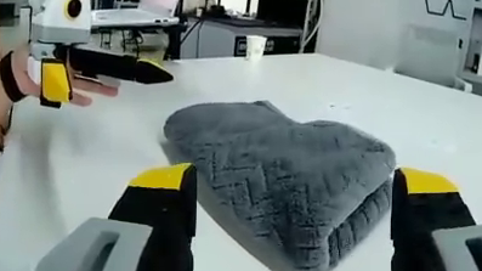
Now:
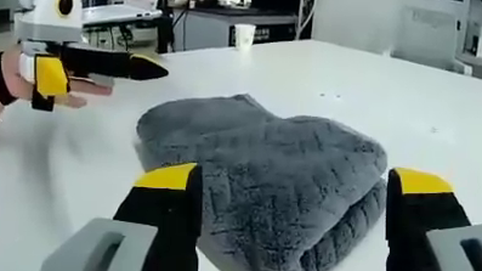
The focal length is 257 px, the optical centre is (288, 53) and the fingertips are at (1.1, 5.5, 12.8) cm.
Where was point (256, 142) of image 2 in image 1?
[284, 141]
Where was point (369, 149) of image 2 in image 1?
[381, 149]
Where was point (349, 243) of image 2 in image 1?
[364, 229]
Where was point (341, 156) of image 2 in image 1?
[358, 154]
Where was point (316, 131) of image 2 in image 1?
[335, 134]
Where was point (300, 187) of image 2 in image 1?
[327, 177]
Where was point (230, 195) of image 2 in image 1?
[265, 184]
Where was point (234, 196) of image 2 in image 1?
[270, 185]
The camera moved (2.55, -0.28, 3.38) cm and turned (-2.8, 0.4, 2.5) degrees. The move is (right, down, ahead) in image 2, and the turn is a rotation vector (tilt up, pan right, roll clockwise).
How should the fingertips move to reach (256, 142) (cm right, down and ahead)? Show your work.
Match in image 1: (284, 141)
Lens distortion: small
Without the rotation = (284, 141) rotated by (2.8, -0.4, -2.5) degrees = (286, 127)
Parallax in x = 286 - 256 = 30 px
Pixels from centre = 286 - 288 = -2 px
Depth = (focal length * move right - pixels from centre * move ahead) / parallax = (257 * 2.55 - (-2) * 3.38) / 30 = (655.35 - (-6.76)) / 30 = 662.11 / 30 = 22.1 cm
Right of the camera ≈ -2.9 cm
Down from the camera ≈ 8.0 cm
Offset = (right, down, depth) - fingertips = (-2.9, 8.0, 22.1) - (1.1, 5.5, 12.8) = (-4.0, 2.5, 9.3) cm
Would closing now pinch that exact spot? no
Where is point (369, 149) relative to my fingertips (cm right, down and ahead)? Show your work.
Match in image 1: (381, 149)
Lens distortion: too large to triangulate
Estimated depth ≈ 21.0 cm
Right of the camera ≈ 7.2 cm
Down from the camera ≈ 8.5 cm
Offset = (right, down, depth) - fingertips = (7.2, 8.5, 21.0) - (1.1, 5.5, 12.8) = (6.1, 3.0, 8.2) cm
Would closing now pinch that exact spot? no
